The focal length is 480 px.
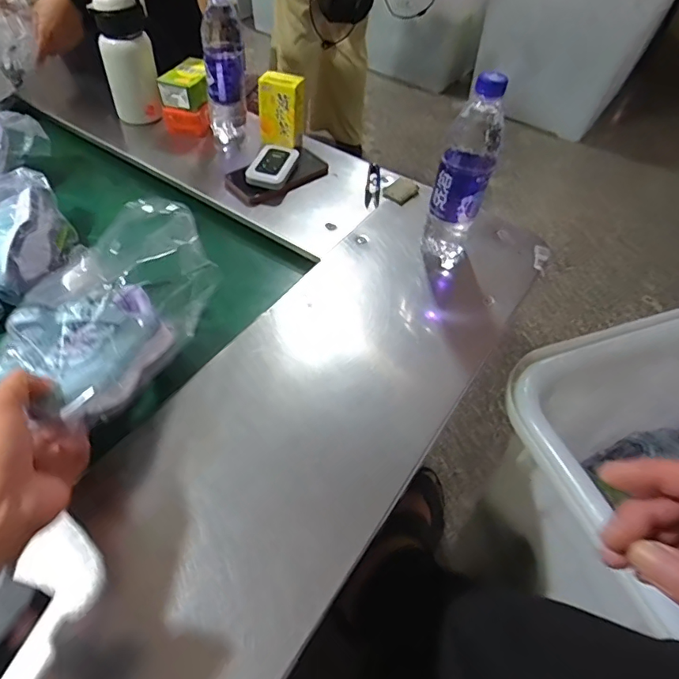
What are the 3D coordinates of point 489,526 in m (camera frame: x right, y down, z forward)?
(0.244, 0.304, 0.824)

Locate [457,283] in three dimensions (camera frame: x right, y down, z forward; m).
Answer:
(0.153, -0.075, 0.644)

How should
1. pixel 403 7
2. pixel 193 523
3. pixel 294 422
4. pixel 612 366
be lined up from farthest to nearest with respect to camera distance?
1. pixel 403 7
2. pixel 612 366
3. pixel 294 422
4. pixel 193 523

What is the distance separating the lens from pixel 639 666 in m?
0.419

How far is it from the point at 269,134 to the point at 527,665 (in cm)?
76.9

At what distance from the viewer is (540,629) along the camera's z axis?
0.464m

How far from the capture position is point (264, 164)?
2.343 feet

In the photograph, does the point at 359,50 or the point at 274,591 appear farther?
the point at 359,50

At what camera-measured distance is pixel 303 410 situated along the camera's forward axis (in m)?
0.514

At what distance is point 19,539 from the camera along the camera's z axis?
29.9cm

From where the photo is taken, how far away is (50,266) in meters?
0.613

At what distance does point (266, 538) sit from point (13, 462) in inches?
8.10

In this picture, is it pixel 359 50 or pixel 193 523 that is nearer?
pixel 193 523

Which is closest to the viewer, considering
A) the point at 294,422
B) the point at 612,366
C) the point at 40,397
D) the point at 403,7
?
the point at 40,397

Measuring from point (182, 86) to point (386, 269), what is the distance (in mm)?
458

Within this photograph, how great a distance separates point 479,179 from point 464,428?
2.975 feet

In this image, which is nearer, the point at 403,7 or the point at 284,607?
the point at 284,607

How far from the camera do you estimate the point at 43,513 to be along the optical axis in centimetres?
31.6

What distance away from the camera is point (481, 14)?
2092 mm

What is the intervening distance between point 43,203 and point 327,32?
133.4 centimetres

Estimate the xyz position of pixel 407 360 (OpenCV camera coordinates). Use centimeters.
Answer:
(7.7, 2.3, 56.6)

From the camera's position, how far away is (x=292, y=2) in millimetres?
1511

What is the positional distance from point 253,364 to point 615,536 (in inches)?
14.29
